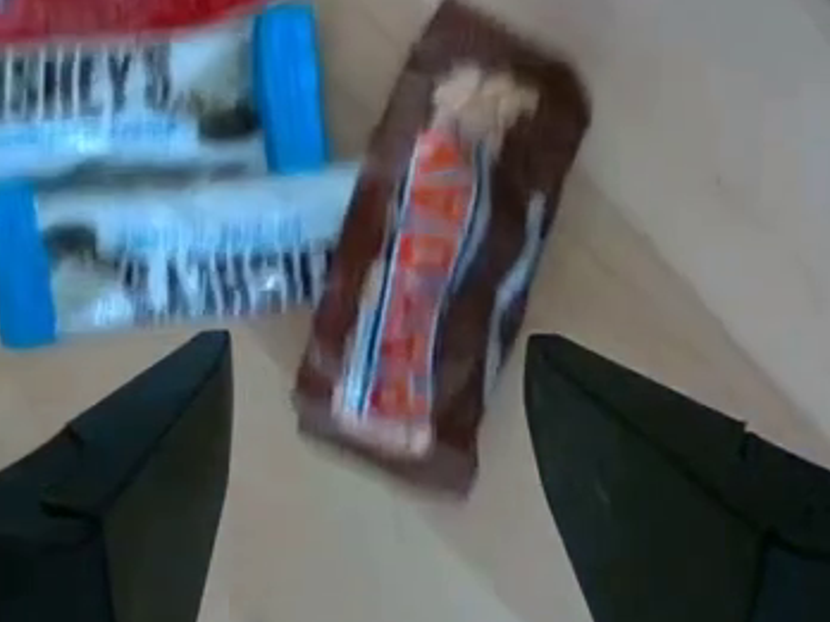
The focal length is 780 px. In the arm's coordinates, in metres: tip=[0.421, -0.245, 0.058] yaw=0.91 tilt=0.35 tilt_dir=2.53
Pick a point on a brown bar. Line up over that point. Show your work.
Brown bar: pixel (442, 239)
Spot straight below the gripper: (369, 330)
Error right in the image ≈ 0.014 m
Error up in the image ≈ 0.017 m
Image right, in the arm's axes = (cos(yaw), sin(yaw)) = (cos(0.91), sin(0.91)) = (0.614, 0.790)
Image up, in the arm's axes = (-sin(yaw), cos(yaw)) = (-0.790, 0.614)
Move = error right * image right + error up * image up = 0.014 * (0.614, 0.790) + 0.017 * (-0.790, 0.614) = (-0.005, 0.021) m
New position = tip + move = (0.421, -0.245) + (-0.005, 0.021) = (0.416, -0.224) m
Length of the move = sqrt((-0.005)^2 + 0.021^2) = 0.022 m
Lined up before the move (within 0.02 m)? 0.022 >= 0.02, so no
